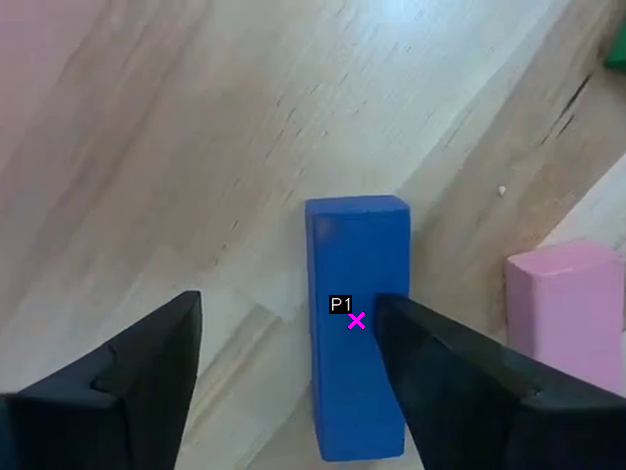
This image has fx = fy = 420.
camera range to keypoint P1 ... 105 millimeters
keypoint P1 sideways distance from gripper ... 15 millimeters right
